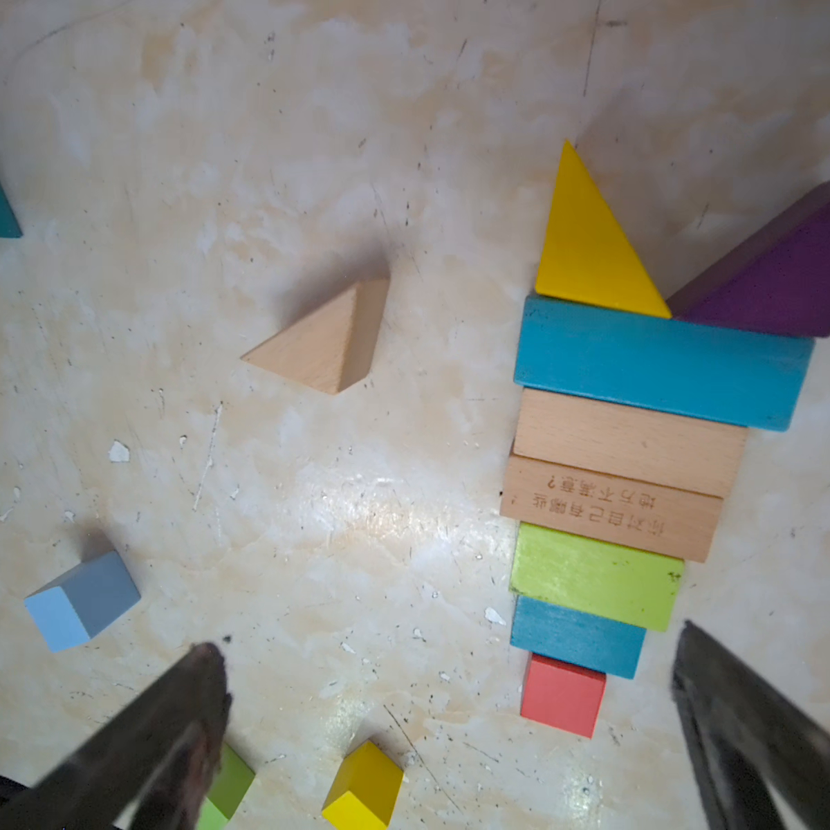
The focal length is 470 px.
Would you say the red block at (561, 687) is left or right of the gripper? Return JSON. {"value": "right"}
How much farther forward along the gripper's pointing direction is the red block at (561, 687) than the fingertips? In mm, please. Return JSON. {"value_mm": 60}
Vertical misalignment, gripper frame, to the red block at (561, 687): how much and which way? In mm, please. Return JSON. Positive means down. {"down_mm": 95}
